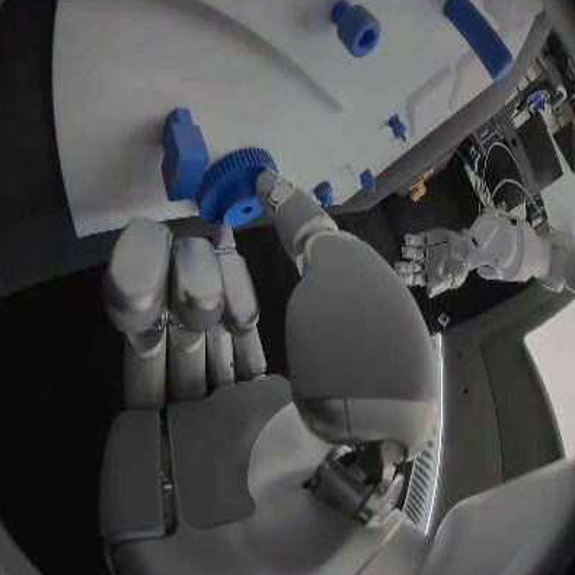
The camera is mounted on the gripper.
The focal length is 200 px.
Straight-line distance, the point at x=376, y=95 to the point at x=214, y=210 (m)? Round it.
0.13 m
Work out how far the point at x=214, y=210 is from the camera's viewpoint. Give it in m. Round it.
0.12 m
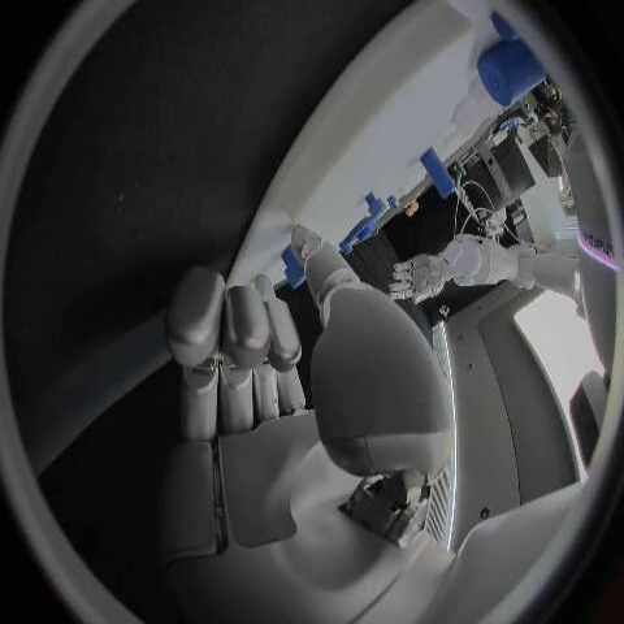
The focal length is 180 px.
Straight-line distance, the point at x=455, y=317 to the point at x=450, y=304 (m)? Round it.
0.22 m
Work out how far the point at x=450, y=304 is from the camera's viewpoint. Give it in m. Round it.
2.59 m
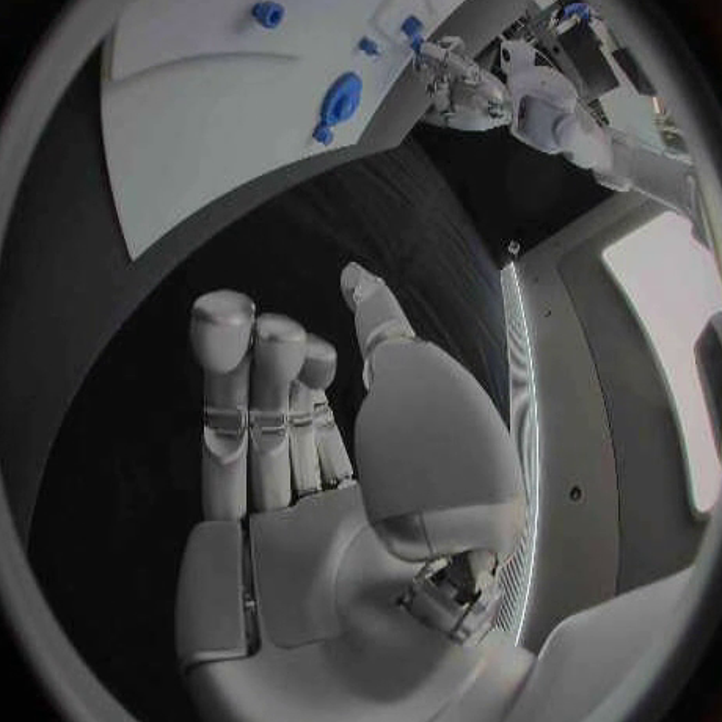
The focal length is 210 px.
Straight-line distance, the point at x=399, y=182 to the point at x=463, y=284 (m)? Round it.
0.80 m
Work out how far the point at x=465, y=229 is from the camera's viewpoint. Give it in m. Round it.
2.13 m
